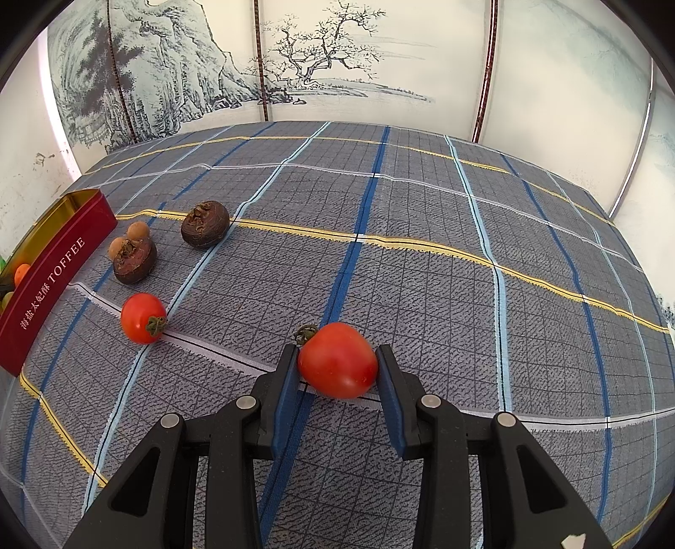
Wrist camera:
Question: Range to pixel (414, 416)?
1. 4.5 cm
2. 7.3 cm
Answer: 2

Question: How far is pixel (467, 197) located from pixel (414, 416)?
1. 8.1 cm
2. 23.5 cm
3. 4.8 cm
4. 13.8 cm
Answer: 2

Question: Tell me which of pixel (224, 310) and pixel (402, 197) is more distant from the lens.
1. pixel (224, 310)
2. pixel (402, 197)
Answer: 2

